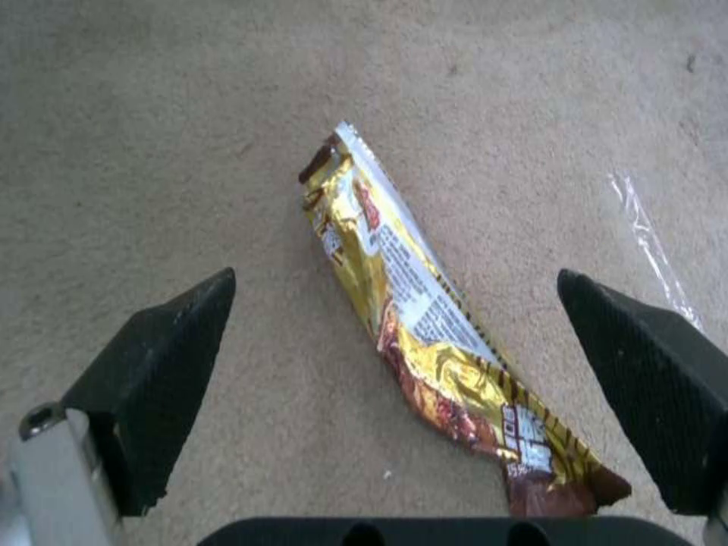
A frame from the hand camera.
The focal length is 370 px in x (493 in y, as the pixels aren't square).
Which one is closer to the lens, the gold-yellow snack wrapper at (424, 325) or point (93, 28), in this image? The gold-yellow snack wrapper at (424, 325).
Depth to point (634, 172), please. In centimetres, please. Around 29.3cm.
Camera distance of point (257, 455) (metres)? Around 0.177m.
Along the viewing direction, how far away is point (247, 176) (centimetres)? Around 22.6cm.
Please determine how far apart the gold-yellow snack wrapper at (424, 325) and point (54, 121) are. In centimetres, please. Around 22.9cm.
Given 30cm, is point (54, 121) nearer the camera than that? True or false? True.
